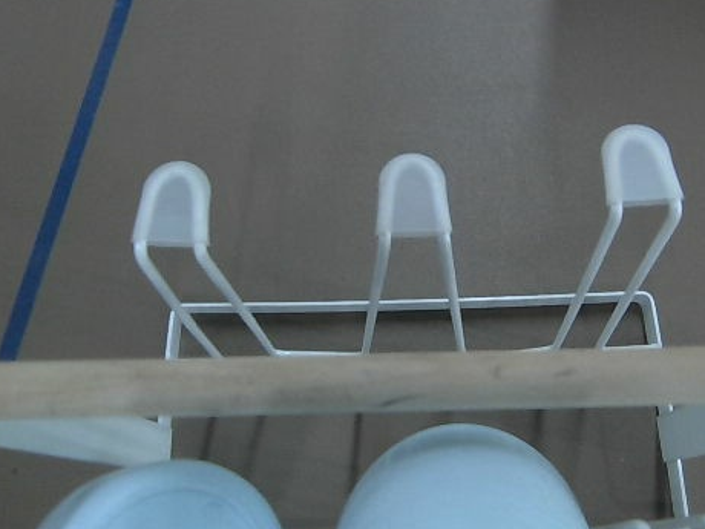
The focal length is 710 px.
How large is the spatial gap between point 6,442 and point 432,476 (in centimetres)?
11.4

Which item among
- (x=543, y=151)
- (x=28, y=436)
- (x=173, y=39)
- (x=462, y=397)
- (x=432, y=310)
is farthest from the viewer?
(x=173, y=39)

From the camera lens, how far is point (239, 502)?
0.179 metres

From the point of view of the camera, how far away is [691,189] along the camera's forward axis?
352 mm

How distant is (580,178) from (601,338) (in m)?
0.094

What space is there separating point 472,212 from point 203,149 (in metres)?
0.148

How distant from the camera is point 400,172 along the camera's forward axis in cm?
19.7

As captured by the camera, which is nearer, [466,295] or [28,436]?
[28,436]

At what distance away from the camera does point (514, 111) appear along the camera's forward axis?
37.4cm

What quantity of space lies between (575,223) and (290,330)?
5.99 inches

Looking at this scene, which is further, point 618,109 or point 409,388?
point 618,109

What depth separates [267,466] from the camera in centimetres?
32.6

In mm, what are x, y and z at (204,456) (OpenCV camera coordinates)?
(-66, 86, 330)

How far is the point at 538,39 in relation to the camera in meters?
0.387

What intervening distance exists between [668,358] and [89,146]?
12.81 inches

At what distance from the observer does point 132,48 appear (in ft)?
1.339

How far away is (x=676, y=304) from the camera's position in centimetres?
33.4

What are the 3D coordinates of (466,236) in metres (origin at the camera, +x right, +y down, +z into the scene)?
(0.058, -0.014, 0.355)

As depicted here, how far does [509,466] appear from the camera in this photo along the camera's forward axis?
178mm

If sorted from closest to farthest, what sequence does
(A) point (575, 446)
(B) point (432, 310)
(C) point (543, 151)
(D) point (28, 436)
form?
(D) point (28, 436) → (A) point (575, 446) → (B) point (432, 310) → (C) point (543, 151)

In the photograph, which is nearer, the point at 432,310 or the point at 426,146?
the point at 432,310

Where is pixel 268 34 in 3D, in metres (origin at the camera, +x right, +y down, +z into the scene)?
(-0.048, -0.131, 0.403)
